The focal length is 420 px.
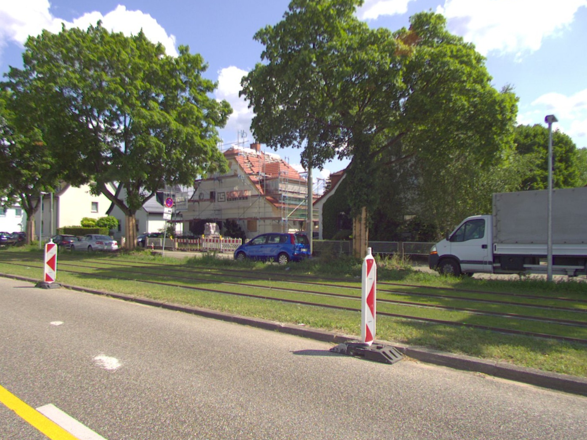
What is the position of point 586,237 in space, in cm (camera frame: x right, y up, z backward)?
(813, -47, -1237)

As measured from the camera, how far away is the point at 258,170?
41753mm

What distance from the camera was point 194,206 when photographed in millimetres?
43640

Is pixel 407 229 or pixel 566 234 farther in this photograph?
pixel 407 229

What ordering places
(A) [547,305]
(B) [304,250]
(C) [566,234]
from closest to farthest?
1. (A) [547,305]
2. (C) [566,234]
3. (B) [304,250]

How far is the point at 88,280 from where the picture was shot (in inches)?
488

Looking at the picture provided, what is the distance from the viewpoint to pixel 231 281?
13.1 meters

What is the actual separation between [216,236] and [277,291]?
26.4 m

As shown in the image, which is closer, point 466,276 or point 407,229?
point 466,276

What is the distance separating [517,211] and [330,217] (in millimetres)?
20243

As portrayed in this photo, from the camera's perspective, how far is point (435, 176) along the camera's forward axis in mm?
22405

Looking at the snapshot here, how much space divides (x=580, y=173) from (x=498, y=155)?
117 ft

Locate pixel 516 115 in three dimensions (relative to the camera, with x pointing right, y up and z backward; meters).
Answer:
(7.40, 3.41, -14.65)

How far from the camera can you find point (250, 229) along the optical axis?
39065mm

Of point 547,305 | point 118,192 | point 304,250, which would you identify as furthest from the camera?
point 118,192

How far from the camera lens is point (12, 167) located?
36.2m

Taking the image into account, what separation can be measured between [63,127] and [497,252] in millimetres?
22264

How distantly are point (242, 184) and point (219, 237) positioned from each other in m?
5.82

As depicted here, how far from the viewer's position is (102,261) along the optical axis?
23.2 m

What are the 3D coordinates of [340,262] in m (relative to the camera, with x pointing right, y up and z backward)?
(1.79, -1.62, -16.52)

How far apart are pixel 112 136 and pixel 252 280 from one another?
71.2 feet

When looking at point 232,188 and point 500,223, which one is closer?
point 500,223

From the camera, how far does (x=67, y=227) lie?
5873 centimetres
